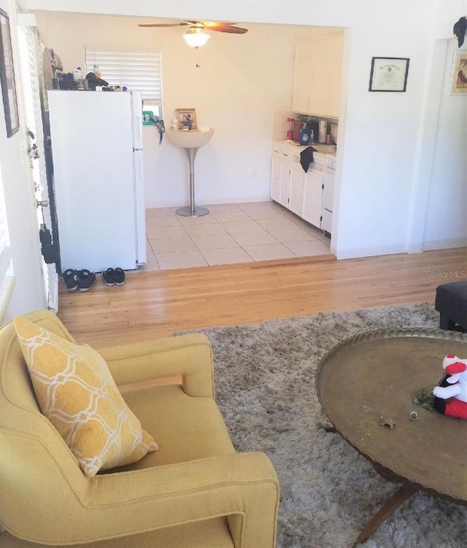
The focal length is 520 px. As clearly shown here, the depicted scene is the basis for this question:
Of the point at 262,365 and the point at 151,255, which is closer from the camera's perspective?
the point at 262,365

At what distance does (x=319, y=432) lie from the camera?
2.38 m

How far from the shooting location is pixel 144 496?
4.04 feet

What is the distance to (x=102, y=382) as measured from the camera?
1.44 m

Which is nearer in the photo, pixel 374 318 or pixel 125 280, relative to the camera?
pixel 374 318

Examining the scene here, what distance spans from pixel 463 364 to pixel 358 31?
3.40m

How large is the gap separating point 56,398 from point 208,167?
18.9 feet

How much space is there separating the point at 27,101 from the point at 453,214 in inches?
156

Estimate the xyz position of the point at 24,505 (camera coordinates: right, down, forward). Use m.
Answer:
(-0.47, 0.52, 1.16)

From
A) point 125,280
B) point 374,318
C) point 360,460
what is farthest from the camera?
point 125,280

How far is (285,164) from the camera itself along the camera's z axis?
6.40 meters

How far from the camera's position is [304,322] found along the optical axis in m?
3.49

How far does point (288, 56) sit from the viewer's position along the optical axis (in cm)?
657

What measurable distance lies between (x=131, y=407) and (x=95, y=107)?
289 cm

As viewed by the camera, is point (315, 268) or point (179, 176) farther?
point (179, 176)

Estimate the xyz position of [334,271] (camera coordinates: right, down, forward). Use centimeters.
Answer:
(89, -2, 454)

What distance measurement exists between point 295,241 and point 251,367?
8.70 feet

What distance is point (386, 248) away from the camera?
5.02 metres

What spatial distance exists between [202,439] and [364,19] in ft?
12.7

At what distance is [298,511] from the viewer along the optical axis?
6.38 feet

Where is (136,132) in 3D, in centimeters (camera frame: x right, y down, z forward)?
(-78, -114, 416)

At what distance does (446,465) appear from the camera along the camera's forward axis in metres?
1.59

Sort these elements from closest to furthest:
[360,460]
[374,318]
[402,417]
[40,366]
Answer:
[40,366] < [402,417] < [360,460] < [374,318]
